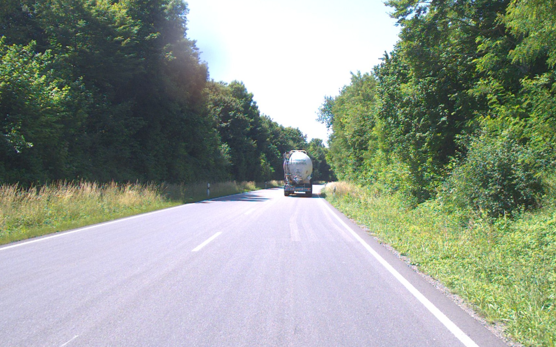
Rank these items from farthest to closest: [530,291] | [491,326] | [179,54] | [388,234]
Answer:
[179,54], [388,234], [530,291], [491,326]

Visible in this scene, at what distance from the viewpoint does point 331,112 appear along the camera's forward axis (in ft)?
253

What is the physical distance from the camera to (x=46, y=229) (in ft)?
49.0

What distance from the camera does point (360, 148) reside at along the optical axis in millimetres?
52769

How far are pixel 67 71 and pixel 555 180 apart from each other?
28.6 metres

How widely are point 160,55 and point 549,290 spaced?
3571 centimetres

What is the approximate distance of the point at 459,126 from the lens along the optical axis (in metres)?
24.9

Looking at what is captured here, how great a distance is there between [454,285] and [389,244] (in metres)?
5.54

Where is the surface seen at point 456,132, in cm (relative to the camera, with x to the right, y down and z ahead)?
(803, -177, 2490)

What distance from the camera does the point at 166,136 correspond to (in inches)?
1757

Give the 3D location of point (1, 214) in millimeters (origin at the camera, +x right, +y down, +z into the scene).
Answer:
(-7591, 1078, 15852)

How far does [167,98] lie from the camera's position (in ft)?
136

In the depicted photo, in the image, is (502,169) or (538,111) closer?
(502,169)

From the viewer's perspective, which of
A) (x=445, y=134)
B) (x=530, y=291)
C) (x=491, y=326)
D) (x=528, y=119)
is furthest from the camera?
(x=445, y=134)

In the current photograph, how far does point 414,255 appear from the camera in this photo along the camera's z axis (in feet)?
39.7

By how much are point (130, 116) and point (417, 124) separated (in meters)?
22.0

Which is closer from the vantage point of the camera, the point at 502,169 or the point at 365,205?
the point at 502,169

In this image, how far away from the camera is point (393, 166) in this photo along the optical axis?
121 ft

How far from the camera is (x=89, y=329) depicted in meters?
5.72

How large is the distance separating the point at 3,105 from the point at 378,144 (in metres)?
31.2

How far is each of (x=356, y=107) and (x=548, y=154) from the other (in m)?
49.5

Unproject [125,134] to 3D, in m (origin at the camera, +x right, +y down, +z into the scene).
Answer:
(-9.95, -2.46, 37.28)

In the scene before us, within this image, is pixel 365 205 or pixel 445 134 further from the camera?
pixel 365 205
